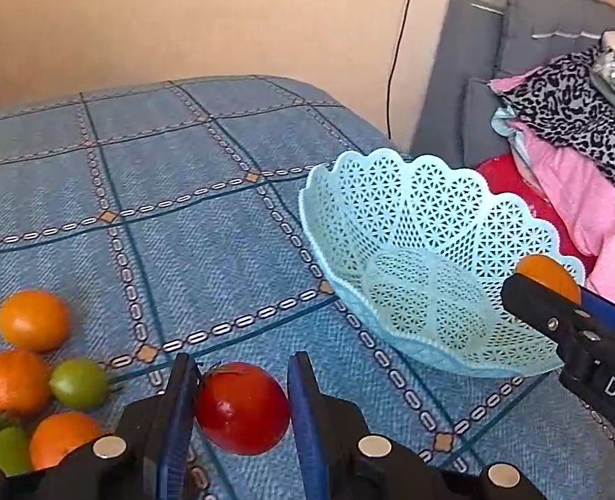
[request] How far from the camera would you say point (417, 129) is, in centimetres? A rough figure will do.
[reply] About 163 cm from the camera.
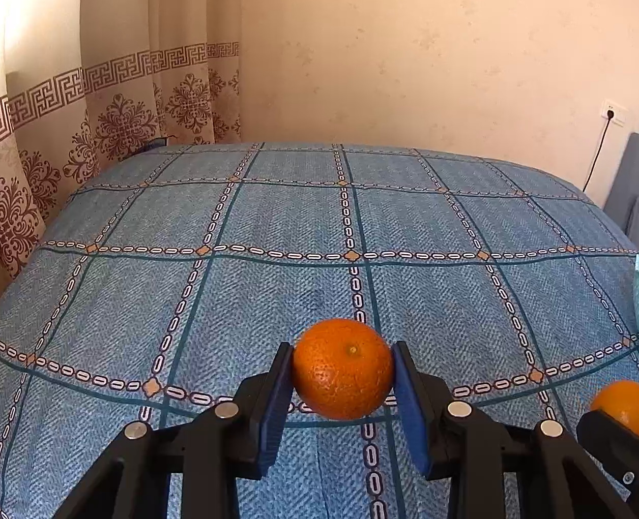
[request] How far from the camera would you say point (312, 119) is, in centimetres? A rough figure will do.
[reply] About 102 cm from the camera.
